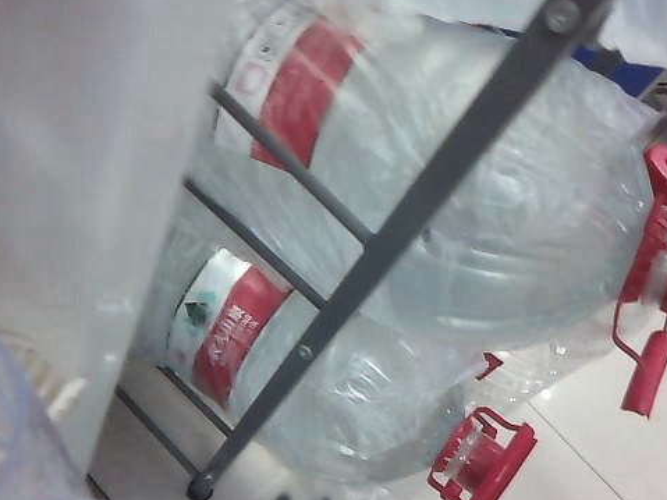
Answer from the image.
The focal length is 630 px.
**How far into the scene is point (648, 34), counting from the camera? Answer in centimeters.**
30.3 cm from the camera.

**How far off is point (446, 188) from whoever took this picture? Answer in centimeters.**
32.3 cm, roughly.

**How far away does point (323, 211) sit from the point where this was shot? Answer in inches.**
Depth: 17.4 in.

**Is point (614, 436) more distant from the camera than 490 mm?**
yes

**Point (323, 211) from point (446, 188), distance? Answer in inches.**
Just about 5.4 in.

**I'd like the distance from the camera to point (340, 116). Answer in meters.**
Close to 0.435 m.

